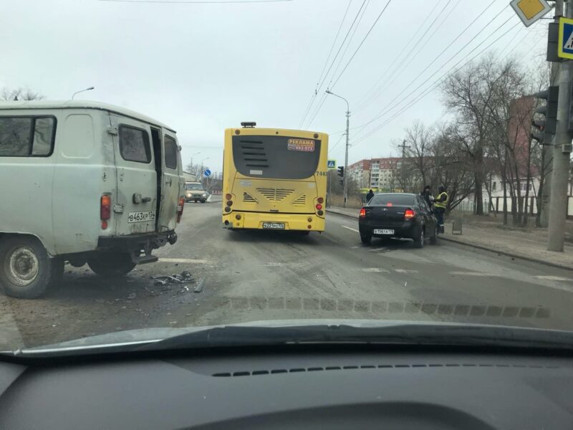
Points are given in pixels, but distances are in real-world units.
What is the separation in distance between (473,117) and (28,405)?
3347cm

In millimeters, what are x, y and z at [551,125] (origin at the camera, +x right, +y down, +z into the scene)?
(6935, -2331, 12180)

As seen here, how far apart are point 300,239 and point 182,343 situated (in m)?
12.3

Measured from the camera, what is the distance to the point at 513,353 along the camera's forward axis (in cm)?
256

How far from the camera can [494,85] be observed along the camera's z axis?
26953 millimetres

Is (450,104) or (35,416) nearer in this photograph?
(35,416)

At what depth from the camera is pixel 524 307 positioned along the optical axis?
20.6ft

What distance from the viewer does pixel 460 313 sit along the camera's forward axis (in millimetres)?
5879

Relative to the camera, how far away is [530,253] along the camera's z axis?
12.3 metres

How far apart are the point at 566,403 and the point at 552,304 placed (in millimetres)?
5210

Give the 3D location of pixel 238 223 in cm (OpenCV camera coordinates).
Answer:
(-135, 25, 1297)

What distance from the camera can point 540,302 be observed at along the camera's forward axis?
22.1 feet

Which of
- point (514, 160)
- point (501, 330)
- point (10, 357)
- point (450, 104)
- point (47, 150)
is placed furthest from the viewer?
point (450, 104)

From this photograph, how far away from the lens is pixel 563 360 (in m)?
2.54

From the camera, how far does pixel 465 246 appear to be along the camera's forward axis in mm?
14547

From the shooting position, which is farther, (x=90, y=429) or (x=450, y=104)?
(x=450, y=104)

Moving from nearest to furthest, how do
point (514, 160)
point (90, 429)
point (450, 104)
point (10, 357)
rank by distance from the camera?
point (90, 429)
point (10, 357)
point (514, 160)
point (450, 104)

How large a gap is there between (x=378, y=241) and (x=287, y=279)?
7.53 metres

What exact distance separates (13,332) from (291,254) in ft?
23.0

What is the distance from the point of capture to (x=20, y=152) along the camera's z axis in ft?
19.4

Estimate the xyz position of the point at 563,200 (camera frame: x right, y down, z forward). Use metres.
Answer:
(7.36, -0.39, 12.40)

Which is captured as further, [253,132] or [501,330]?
[253,132]

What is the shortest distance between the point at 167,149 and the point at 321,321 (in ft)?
17.8
